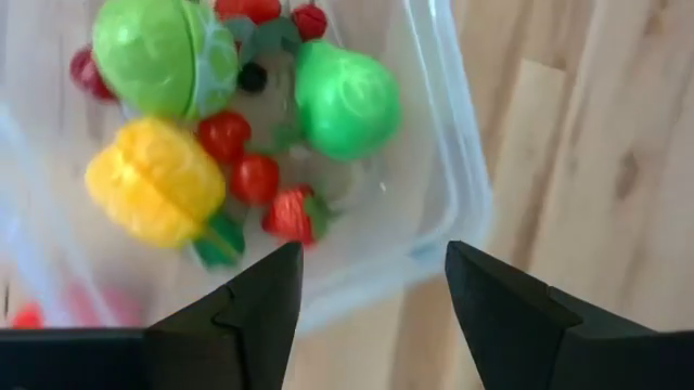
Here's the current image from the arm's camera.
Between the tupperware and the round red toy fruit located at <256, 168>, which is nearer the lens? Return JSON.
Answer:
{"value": "round red toy fruit"}
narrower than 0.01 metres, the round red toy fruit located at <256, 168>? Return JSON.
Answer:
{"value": false}
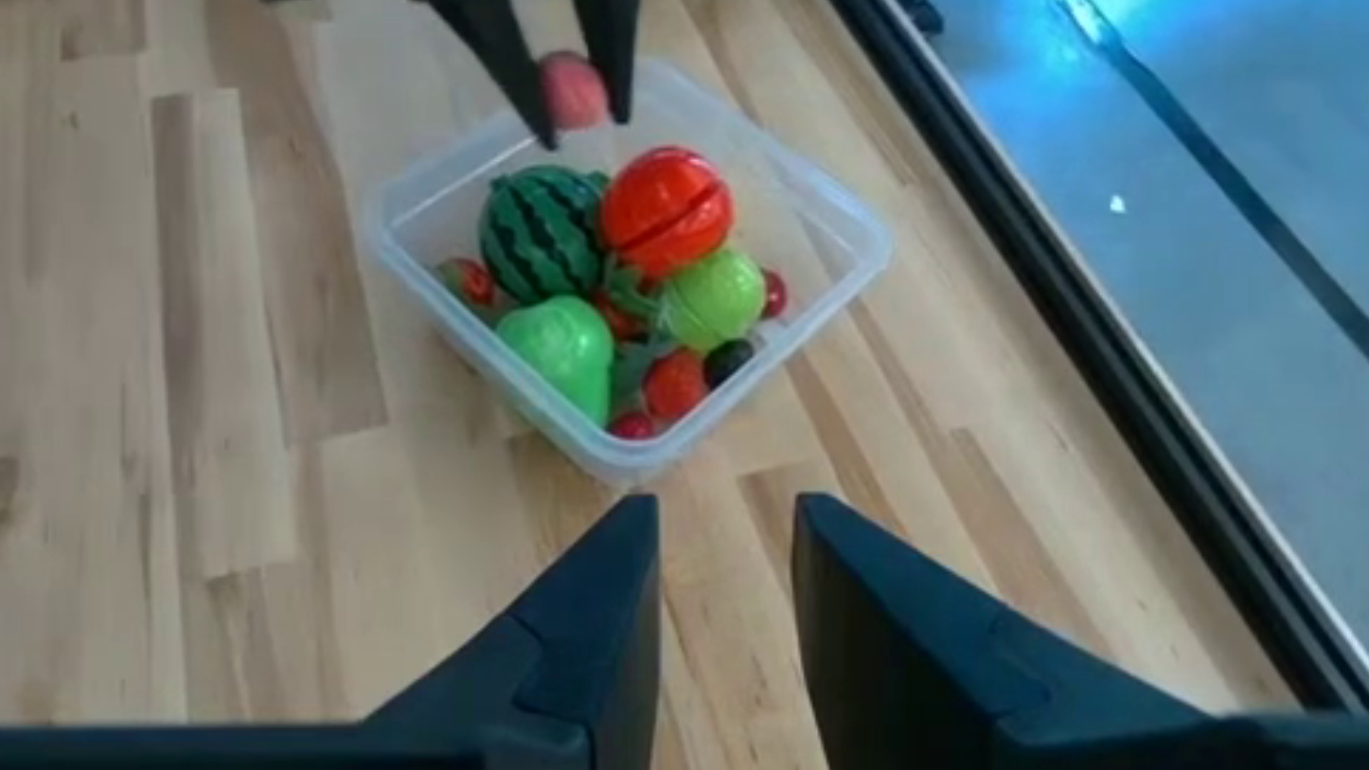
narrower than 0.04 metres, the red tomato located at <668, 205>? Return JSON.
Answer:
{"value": false}
